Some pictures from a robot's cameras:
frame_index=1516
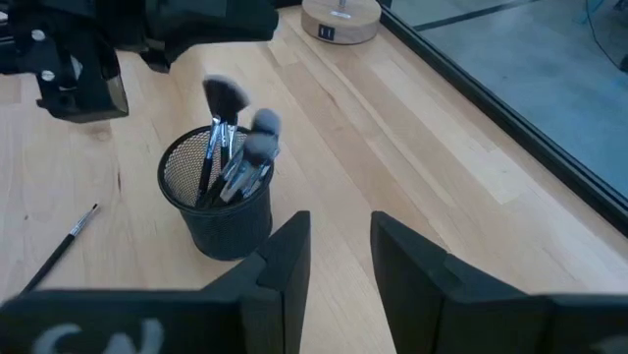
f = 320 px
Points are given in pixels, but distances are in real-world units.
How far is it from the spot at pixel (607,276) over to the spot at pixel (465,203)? Approximately 15.6 centimeters
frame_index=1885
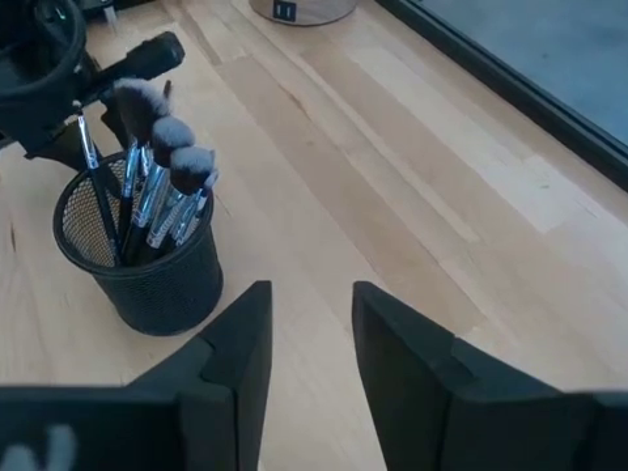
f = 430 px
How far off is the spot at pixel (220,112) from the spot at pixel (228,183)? Approximately 10.2 centimeters
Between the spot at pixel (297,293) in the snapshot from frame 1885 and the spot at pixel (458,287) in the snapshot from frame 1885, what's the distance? Approximately 12.6 centimeters
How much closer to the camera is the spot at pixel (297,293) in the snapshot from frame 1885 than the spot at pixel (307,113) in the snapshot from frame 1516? 13.1 centimeters
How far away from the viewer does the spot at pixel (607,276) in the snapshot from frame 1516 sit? Approximately 33.3 centimeters
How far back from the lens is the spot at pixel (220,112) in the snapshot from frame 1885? Approximately 44.4 centimeters
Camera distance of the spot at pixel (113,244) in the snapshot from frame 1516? Approximately 31.6 centimeters
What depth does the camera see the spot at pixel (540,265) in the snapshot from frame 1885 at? Approximately 35.8 centimeters
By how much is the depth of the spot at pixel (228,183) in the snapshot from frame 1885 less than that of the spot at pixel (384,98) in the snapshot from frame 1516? 10.5 centimeters
